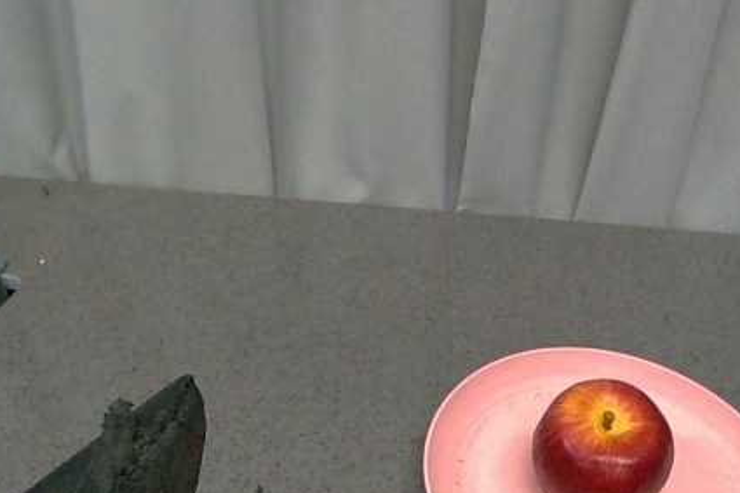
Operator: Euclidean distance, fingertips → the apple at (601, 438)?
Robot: My estimate: 0.304 m.
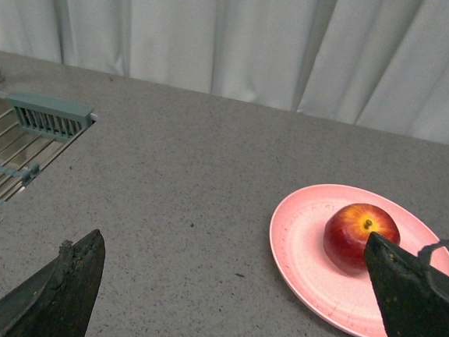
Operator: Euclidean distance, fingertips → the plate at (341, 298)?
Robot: My estimate: 0.311 m.
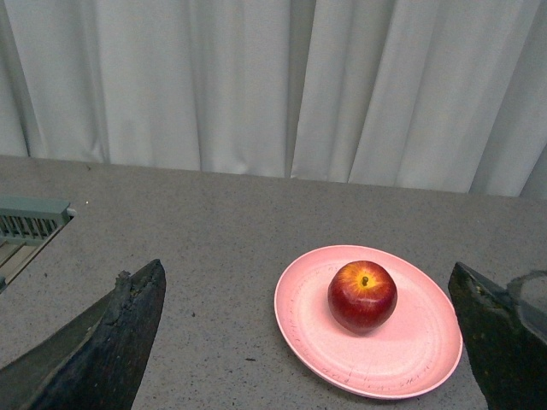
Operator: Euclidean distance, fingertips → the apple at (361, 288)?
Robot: My estimate: 0.306 m.
